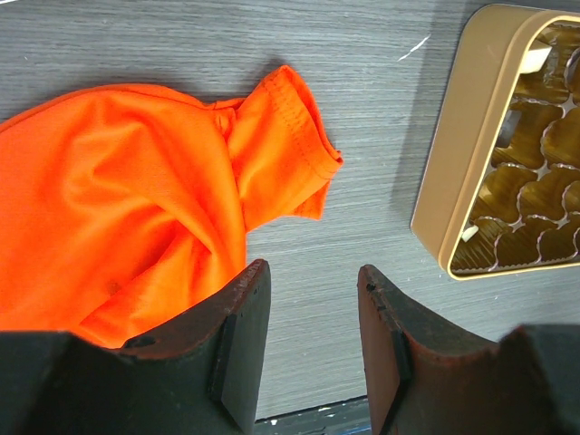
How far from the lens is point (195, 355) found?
0.062 m

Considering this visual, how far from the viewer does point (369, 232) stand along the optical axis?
315mm

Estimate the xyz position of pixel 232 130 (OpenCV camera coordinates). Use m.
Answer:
(-0.033, -0.050, 0.230)

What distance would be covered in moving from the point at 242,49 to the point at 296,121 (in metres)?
0.050

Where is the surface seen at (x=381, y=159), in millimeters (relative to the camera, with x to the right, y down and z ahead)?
(66, -42, 280)

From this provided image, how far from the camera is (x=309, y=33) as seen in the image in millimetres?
224

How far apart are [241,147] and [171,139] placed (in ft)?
0.129

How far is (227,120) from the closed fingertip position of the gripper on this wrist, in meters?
0.117

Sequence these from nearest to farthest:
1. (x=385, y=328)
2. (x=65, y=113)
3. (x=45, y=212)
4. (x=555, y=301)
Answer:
(x=385, y=328), (x=65, y=113), (x=45, y=212), (x=555, y=301)

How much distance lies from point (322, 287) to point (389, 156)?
12.6 centimetres

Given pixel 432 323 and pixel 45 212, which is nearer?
pixel 432 323

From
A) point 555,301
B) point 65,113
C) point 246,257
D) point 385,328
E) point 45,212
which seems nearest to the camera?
point 385,328

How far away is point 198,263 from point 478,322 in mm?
332

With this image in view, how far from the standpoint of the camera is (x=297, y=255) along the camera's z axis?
310 millimetres

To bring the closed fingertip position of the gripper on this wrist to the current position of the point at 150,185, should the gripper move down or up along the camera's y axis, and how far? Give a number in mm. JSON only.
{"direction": "up", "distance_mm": 36}

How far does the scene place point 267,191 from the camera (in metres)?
0.249

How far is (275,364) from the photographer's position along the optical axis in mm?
376

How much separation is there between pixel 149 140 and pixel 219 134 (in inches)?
1.46

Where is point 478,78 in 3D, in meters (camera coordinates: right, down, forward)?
(0.114, -0.084, 0.228)

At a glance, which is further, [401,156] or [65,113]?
[401,156]

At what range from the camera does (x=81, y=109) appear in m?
0.204

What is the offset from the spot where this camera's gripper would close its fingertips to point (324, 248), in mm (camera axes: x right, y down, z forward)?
(20, 6, 164)

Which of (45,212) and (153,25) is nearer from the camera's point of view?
(153,25)

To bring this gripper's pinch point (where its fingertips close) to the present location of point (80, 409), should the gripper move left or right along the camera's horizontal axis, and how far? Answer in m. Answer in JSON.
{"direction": "left", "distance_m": 0.029}

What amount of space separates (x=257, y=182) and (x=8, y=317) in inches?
7.42

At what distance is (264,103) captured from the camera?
8.79 inches

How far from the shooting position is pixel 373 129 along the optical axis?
0.266m
